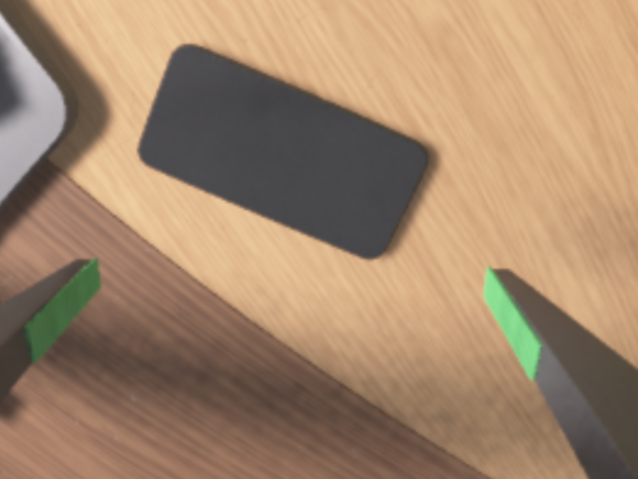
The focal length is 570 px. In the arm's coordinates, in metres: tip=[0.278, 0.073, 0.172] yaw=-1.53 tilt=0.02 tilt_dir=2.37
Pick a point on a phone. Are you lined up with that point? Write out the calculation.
Phone: pixel (279, 152)
Going straight down, the gripper lands at: (314, 154)
Gap right in the picture ~ -0.018 m
Gap up in the picture ~ 0.001 m
Picture right, in the arm's axes = (cos(yaw), sin(yaw)) = (cos(-1.53), sin(-1.53)) = (0.041, -0.999)
Picture up, in the arm's axes = (-sin(yaw), cos(yaw)) = (0.999, 0.041)
Move = gap right * picture right + gap up * picture up = -0.018 * (0.041, -0.999) + 0.001 * (0.999, 0.041) = (0.000, 0.018) m
New position = tip + move = (0.278, 0.073) + (0.000, 0.018) = (0.278, 0.091) m
Distance to move = sqrt(0.000**2 + 0.018**2) = 0.018 m
Lined up (within 0.02 m)? 0.018 < 0.02, so yes
